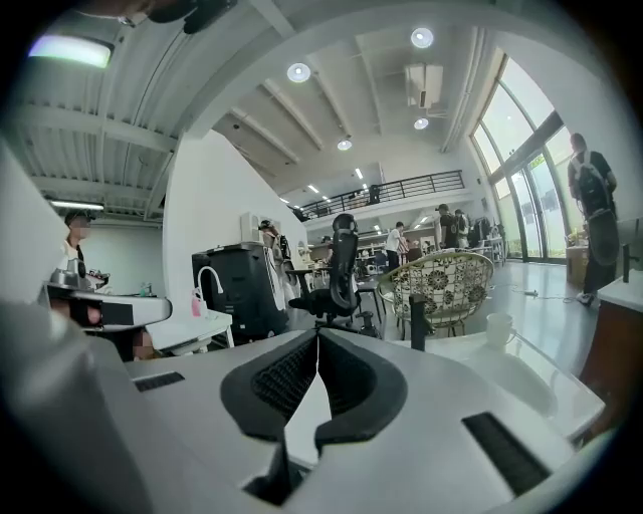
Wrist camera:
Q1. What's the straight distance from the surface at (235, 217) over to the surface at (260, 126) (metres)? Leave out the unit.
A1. 4.24

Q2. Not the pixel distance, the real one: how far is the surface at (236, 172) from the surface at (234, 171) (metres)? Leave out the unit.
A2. 0.06

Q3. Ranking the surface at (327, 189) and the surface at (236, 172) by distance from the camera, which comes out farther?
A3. surface at (327, 189)

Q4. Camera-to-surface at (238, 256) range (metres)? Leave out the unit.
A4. 1.31

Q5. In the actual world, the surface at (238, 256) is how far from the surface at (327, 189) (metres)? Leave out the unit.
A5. 5.99

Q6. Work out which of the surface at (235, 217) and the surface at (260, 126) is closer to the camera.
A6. surface at (235, 217)

